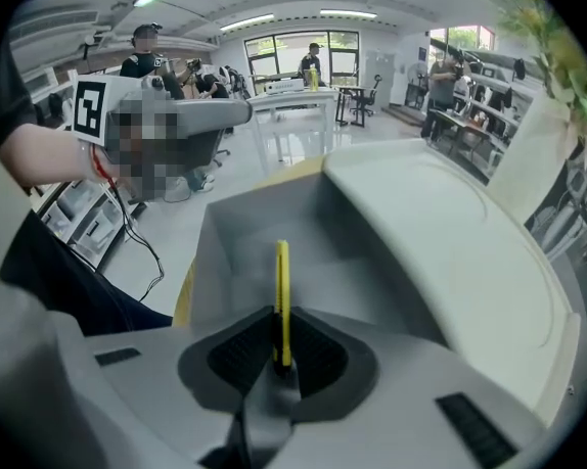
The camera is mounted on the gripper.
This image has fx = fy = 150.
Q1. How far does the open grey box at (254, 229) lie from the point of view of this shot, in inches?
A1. 6.7in

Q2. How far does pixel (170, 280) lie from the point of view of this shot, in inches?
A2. 41.5in

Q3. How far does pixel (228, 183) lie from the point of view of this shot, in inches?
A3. 67.4in

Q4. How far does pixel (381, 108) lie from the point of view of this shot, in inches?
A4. 138.6in

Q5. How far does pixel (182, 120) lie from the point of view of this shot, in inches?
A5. 4.0in

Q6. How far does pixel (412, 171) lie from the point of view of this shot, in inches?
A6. 4.6in

